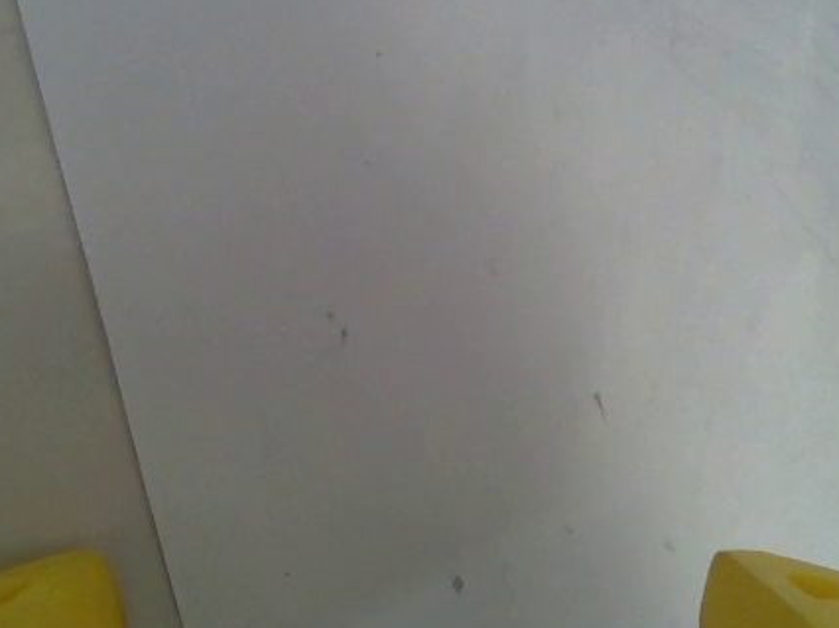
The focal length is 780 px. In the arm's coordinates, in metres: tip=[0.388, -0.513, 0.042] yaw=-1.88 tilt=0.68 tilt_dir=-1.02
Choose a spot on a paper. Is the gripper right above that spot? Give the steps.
Paper: at (546, 195)
Going straight down, the gripper lands at: (357, 562)
Offset right in the picture: about 0.031 m
Offset up in the picture: about 0.053 m
Picture right, in the arm's axes = (cos(yaw), sin(yaw)) = (cos(-1.88), sin(-1.88)) = (-0.304, -0.953)
Picture up, in the arm's axes = (-sin(yaw), cos(yaw)) = (0.953, -0.304)
Move = offset right * picture right + offset up * picture up = 0.031 * (-0.304, -0.953) + 0.053 * (0.953, -0.304) = (0.041, -0.046) m
Goal = tip + move = (0.388, -0.513) + (0.041, -0.046) = (0.429, -0.559) m
Distance to move = sqrt(0.041^2 + (-0.046)^2) = 0.062 m
Lined up (within 0.02 m)? 0.062 >= 0.02, so no
